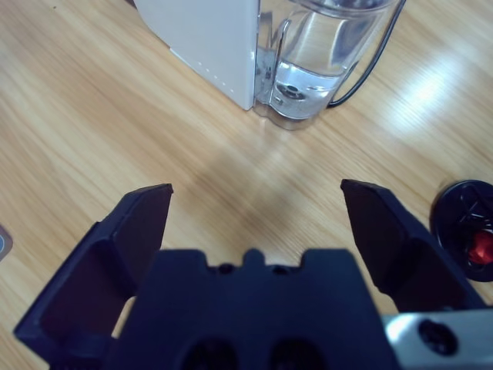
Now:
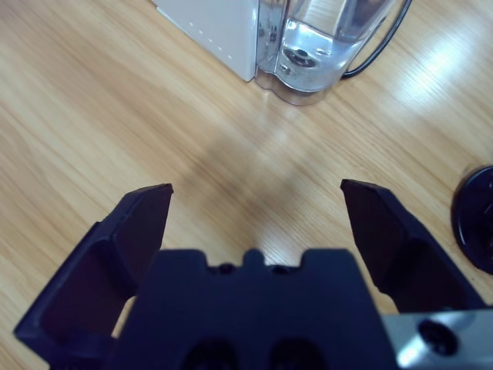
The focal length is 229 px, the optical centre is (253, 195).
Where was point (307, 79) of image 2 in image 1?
[298, 108]
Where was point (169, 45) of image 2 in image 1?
[180, 80]
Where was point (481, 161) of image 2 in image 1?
[455, 177]
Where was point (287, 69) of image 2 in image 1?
[280, 101]
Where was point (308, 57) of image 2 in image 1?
[298, 91]
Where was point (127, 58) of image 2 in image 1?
[144, 91]
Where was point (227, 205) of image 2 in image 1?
[229, 216]
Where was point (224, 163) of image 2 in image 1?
[226, 179]
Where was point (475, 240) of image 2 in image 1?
[454, 247]
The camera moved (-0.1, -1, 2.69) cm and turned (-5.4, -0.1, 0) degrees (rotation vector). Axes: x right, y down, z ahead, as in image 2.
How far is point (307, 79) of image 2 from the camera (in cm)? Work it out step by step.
In image 1: (298, 108)
Lens distortion: small
Without the rotation = (298, 108) rotated by (5.4, 0.1, 0) degrees = (300, 82)
Disparity in x = 300 - 307 = -7 px, too small to triangulate
Estimated depth: about 18.9 cm
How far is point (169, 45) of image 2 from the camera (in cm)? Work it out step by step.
In image 1: (180, 80)
Lens distortion: small
Without the rotation = (180, 80) rotated by (5.4, 0.1, 0) degrees = (176, 52)
Disparity in x = 176 - 169 = 7 px, too small to triangulate
Estimated depth: about 22.6 cm
